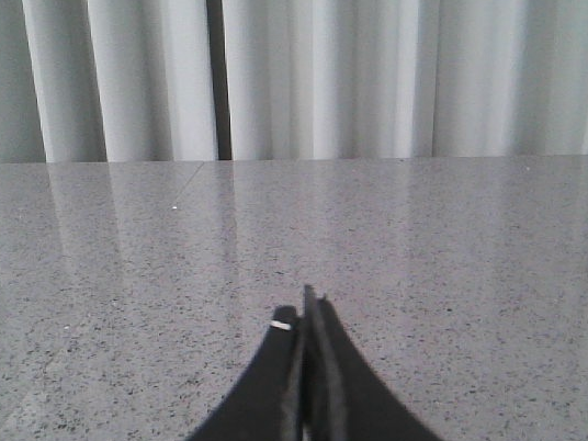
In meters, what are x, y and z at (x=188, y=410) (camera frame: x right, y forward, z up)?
(-0.051, 0.269, -0.092)

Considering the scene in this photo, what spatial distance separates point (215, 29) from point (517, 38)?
1.270ft

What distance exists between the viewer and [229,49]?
0.701m

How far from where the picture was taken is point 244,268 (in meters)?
0.418

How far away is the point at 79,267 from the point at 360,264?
0.220m

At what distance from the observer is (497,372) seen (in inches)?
11.44

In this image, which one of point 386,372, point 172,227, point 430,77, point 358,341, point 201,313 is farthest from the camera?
point 430,77

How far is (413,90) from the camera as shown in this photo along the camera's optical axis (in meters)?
0.698

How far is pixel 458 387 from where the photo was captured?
0.280 metres

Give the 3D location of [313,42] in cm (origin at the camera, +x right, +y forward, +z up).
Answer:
(2.4, 67.9, 22.7)

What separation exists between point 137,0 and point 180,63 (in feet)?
0.315

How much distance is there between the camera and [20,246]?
471 mm

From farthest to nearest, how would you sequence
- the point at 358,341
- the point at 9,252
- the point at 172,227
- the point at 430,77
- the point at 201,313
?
the point at 430,77
the point at 172,227
the point at 9,252
the point at 201,313
the point at 358,341

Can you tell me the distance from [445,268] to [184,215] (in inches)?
10.29

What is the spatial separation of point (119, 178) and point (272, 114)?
221 mm

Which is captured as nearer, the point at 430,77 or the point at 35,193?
the point at 35,193

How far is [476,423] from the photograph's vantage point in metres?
0.256

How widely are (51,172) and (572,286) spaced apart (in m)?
0.624

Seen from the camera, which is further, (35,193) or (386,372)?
(35,193)

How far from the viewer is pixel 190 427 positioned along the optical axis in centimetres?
25.9

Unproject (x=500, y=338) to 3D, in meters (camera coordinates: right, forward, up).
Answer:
(0.121, 0.321, -0.069)

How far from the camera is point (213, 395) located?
0.279 metres

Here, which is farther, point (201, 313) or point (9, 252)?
point (9, 252)
